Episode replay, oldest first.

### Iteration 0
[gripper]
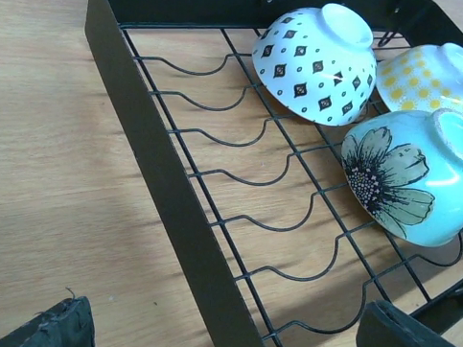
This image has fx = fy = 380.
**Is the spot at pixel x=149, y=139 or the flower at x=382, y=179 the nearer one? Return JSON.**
{"value": "spot at pixel x=149, y=139"}


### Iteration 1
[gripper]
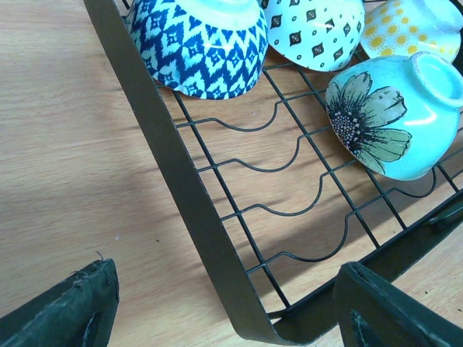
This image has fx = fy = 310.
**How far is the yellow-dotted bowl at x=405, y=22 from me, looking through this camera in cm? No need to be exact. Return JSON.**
{"value_cm": 31}

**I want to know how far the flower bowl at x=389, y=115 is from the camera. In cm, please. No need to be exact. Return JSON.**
{"value_cm": 23}


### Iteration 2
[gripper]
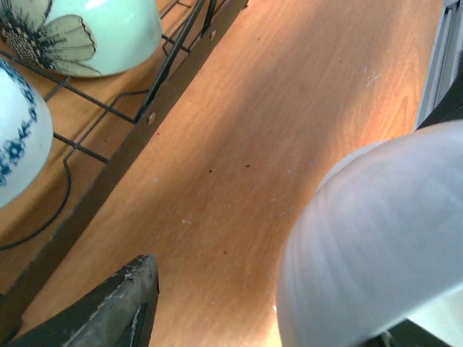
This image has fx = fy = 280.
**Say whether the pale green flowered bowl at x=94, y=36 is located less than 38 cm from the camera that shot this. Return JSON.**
{"value": true}

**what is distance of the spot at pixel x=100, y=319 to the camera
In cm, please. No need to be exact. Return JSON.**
{"value_cm": 6}

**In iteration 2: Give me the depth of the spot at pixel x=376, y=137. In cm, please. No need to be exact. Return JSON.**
{"value_cm": 32}

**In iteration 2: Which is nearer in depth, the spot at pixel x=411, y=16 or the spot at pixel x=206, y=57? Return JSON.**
{"value": "spot at pixel x=206, y=57"}

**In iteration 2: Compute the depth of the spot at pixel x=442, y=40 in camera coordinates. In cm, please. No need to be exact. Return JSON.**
{"value_cm": 47}

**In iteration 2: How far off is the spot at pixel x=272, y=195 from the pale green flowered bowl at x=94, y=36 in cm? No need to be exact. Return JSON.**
{"value_cm": 18}

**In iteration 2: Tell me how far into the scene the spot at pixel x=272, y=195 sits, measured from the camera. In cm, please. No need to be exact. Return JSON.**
{"value_cm": 24}

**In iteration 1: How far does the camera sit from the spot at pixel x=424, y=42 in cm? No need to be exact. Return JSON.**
{"value_cm": 30}

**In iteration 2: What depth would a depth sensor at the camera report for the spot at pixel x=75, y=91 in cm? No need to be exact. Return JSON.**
{"value_cm": 20}

